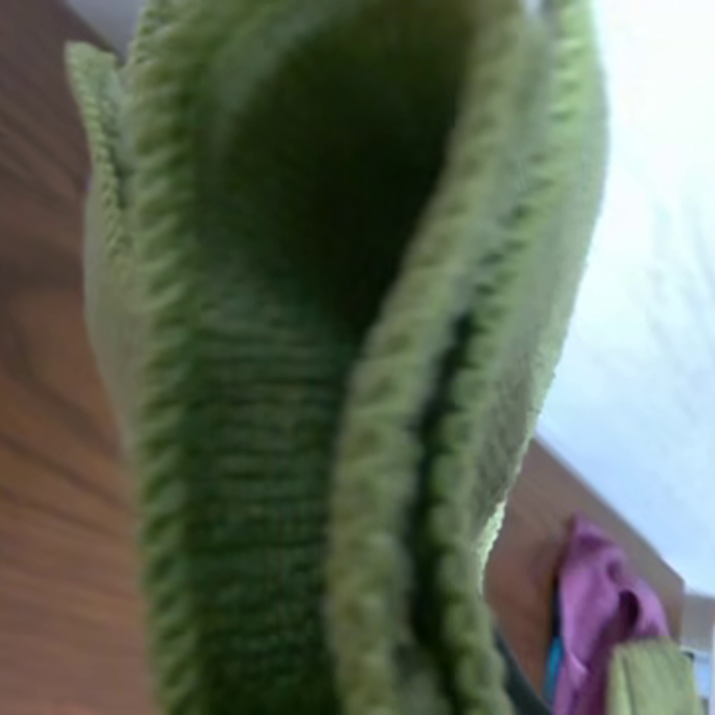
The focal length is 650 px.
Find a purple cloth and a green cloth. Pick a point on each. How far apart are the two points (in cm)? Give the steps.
Purple cloth: pixel (610, 604), depth ≈ 53.9 cm
Green cloth: pixel (650, 668), depth ≈ 50.0 cm
Gap in the image plane ≈ 4.0 cm
Depth gap = 53.9 - 50.0 = 3.9 cm
Distance = √(gap in the image plane² + depth gap²) = √(4.0² + 3.9²) = 5.6 cm
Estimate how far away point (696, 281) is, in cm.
35.3
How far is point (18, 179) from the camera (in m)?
0.205
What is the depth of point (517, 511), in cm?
49.8
